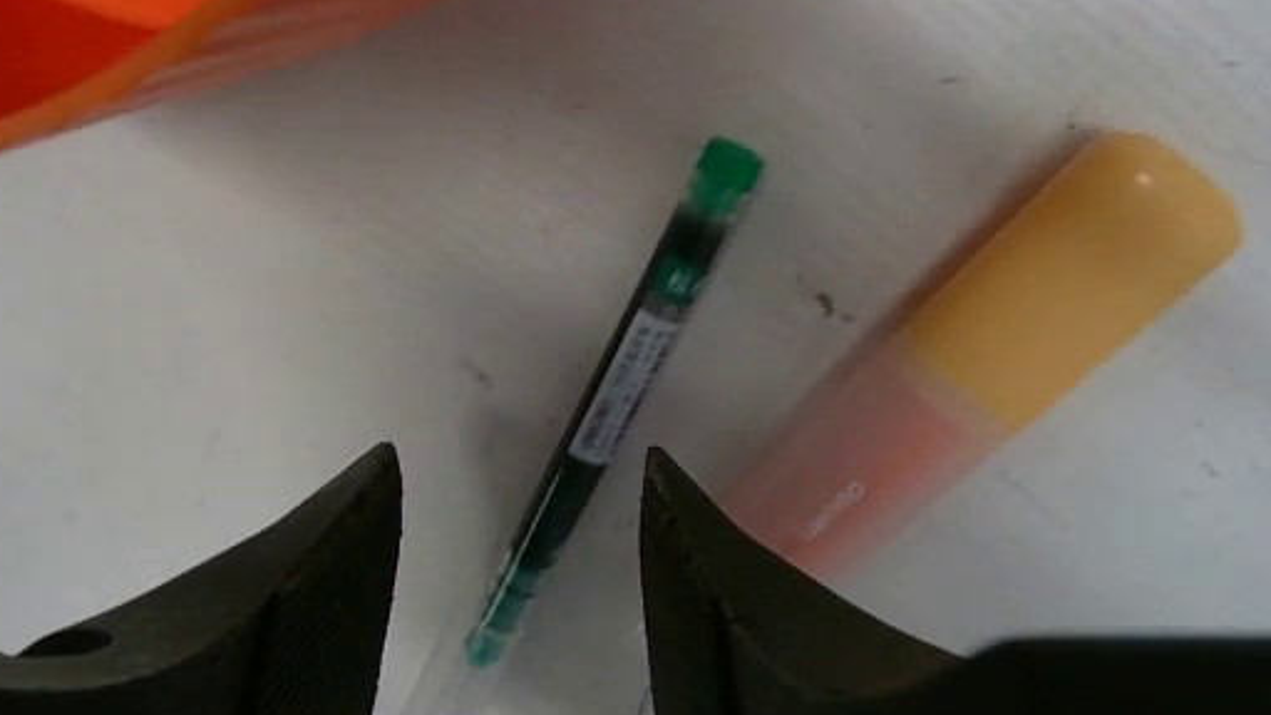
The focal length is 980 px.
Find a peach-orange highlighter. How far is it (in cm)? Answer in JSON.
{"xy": [1130, 224], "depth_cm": 12.6}
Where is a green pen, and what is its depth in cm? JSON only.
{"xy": [688, 249], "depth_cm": 15.1}
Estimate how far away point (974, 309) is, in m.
0.138
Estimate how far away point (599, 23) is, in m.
0.147
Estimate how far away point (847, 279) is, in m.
0.154
